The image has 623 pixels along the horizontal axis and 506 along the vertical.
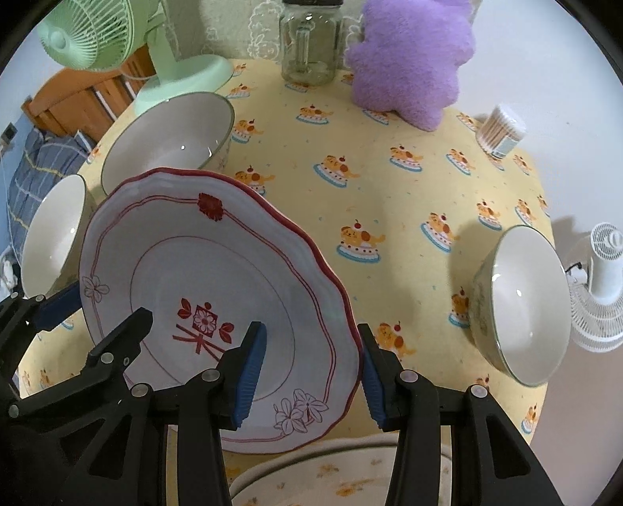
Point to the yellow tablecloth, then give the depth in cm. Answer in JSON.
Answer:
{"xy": [389, 194], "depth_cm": 21.9}

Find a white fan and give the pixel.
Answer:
[603,282]

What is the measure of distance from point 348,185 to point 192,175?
163mm

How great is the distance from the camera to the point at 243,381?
76 millimetres

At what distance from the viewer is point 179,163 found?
197 millimetres

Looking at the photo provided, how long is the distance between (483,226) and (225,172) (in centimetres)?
27.5

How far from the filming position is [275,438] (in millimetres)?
113

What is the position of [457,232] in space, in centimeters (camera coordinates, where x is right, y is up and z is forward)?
(14.5, 2.2, 21.0)

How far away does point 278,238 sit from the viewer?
0.294 feet

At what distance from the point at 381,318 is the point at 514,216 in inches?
8.99

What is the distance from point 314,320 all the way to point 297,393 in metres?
0.049

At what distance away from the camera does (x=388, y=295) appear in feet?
0.613

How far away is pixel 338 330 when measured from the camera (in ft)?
0.322

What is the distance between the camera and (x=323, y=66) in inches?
9.64

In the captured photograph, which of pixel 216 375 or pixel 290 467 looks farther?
pixel 290 467

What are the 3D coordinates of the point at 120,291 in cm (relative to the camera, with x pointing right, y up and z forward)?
(-12.2, -2.2, 11.8)

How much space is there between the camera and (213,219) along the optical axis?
94mm

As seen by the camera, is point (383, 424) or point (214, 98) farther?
point (214, 98)

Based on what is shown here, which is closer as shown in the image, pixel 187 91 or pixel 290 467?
pixel 290 467
